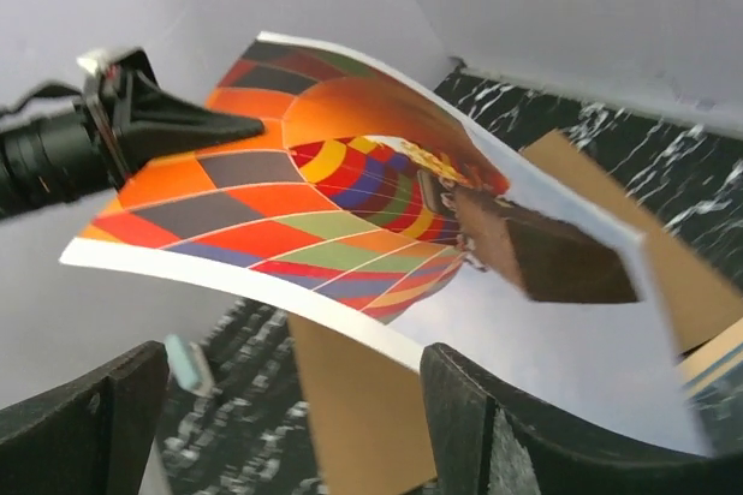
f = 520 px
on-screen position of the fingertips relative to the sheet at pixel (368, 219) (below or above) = below
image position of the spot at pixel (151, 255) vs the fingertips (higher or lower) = higher
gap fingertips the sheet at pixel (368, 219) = 6.1 in
